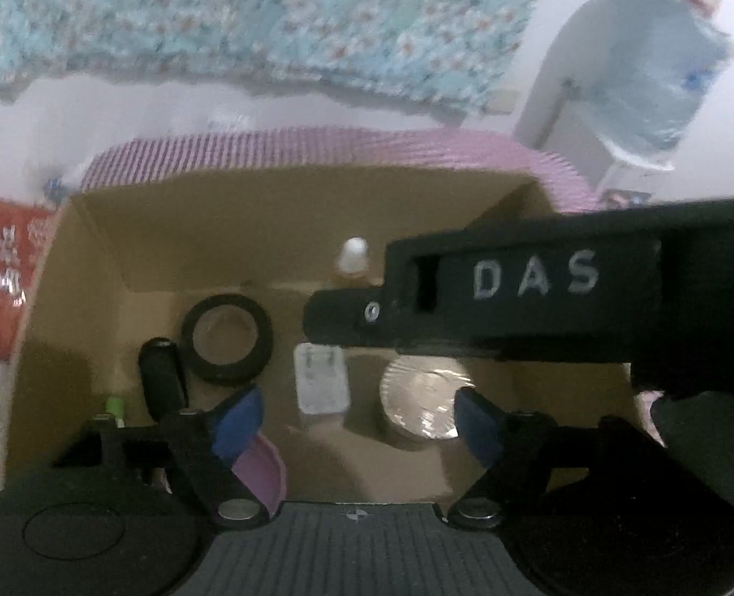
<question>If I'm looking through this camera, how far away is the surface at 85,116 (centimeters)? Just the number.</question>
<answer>70.4</answer>
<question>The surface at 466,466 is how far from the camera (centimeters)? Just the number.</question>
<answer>24.2</answer>
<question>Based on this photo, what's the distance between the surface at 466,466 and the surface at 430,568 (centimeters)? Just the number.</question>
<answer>21.5</answer>
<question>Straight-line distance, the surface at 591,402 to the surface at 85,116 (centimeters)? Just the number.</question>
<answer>105.8</answer>
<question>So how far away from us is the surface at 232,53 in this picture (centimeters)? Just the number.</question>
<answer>66.8</answer>
